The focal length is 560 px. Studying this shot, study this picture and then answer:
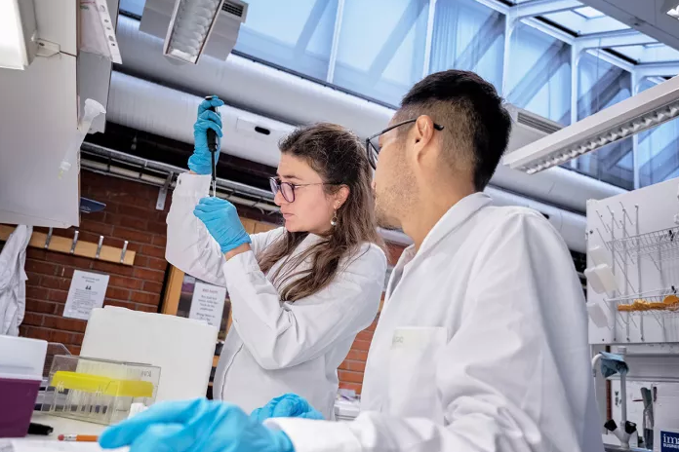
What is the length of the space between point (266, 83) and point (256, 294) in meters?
2.38

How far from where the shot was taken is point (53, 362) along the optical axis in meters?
1.33

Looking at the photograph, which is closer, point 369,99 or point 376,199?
point 376,199

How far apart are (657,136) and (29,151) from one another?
19.5 feet

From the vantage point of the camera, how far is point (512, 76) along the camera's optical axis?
5.13 m

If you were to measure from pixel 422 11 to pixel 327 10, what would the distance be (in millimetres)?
875

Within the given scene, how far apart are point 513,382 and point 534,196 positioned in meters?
4.22

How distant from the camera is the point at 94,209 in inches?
157

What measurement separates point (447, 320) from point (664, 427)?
203 centimetres

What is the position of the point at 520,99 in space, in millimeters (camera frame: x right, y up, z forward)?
(1650, 1152, 5169)

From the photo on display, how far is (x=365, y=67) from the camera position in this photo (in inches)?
182

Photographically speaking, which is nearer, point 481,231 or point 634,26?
point 481,231

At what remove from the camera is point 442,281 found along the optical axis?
95 cm

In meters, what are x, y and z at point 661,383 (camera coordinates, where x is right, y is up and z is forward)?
(1.44, -0.70, 2.54)

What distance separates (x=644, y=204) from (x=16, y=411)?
113 inches

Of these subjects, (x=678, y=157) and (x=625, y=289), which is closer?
(x=625, y=289)

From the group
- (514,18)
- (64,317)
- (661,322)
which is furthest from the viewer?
(514,18)

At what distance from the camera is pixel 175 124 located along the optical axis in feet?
11.5

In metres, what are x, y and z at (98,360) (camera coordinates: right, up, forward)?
(-0.55, -0.31, 1.28)

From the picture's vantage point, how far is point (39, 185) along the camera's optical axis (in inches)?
105

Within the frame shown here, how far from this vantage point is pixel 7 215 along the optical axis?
3.35m

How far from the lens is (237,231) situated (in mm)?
1600

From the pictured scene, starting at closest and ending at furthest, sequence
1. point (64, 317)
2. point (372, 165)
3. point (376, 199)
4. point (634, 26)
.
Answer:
point (376, 199), point (372, 165), point (634, 26), point (64, 317)
